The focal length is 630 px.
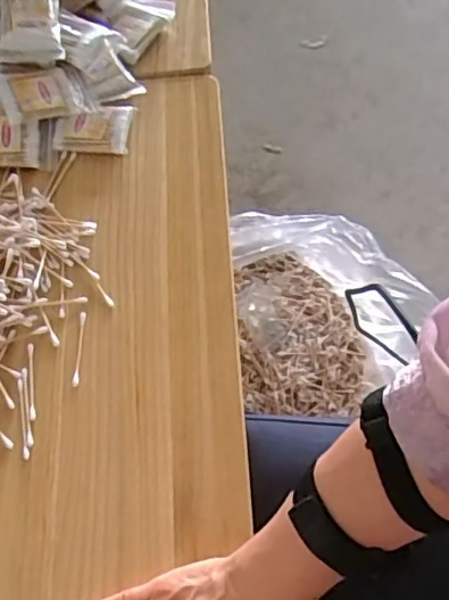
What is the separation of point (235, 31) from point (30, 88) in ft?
3.481

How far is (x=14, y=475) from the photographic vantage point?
50.3 centimetres

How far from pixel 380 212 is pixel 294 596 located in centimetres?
108.5

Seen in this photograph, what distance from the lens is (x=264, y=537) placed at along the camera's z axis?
401 millimetres

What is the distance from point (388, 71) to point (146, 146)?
1.000 m

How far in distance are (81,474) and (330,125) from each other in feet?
3.862

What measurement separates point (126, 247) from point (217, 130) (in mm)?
185

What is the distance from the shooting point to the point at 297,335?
3.495 feet

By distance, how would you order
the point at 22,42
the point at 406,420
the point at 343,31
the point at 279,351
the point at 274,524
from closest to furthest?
the point at 406,420
the point at 274,524
the point at 22,42
the point at 279,351
the point at 343,31

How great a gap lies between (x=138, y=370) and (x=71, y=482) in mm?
115

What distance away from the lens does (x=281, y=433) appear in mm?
542

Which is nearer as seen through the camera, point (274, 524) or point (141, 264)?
point (274, 524)

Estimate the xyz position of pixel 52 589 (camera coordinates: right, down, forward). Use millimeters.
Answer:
(-132, 221, 454)

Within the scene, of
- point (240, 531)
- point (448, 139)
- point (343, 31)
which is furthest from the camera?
point (343, 31)

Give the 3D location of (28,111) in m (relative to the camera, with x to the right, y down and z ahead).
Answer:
(-0.206, -0.194, 0.685)

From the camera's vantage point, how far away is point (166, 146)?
0.707 meters

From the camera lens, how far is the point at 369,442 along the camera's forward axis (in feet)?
1.121

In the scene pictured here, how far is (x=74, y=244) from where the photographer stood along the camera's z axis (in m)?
0.631

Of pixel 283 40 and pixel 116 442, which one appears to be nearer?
pixel 116 442

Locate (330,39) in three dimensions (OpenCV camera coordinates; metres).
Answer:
(0.245, -0.602, 1.605)

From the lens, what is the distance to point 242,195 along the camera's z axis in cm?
142.4

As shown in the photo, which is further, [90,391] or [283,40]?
[283,40]

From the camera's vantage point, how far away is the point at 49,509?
488 millimetres
